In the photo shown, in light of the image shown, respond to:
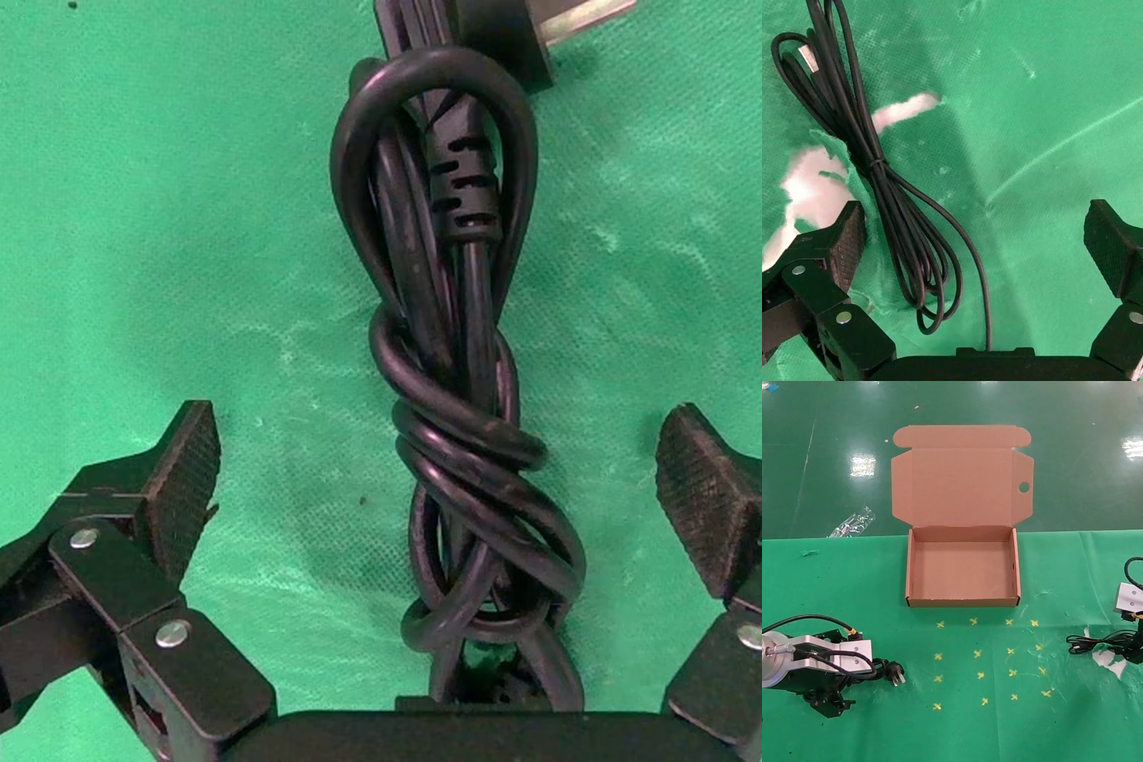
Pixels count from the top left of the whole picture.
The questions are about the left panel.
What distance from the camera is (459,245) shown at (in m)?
0.129

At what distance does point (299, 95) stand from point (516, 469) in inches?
3.66

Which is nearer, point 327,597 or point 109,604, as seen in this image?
point 109,604

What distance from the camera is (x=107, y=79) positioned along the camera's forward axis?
15.7cm

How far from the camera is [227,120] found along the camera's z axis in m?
0.155

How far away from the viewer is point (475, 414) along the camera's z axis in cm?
13.4

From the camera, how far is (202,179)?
15.9 cm

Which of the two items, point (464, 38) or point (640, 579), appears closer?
point (464, 38)

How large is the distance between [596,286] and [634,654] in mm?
93

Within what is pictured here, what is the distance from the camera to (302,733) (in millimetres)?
70

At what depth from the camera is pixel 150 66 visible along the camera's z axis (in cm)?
15.5

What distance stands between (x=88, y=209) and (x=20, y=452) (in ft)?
0.222

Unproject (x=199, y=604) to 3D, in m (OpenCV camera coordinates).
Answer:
(-0.048, 0.060, 0.184)

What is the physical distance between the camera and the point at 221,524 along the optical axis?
178mm

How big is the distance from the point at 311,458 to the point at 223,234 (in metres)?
0.057

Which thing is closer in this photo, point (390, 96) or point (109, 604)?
point (109, 604)

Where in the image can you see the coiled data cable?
(451, 397)

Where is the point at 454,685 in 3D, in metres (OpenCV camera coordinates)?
(0.018, 0.073, 0.165)
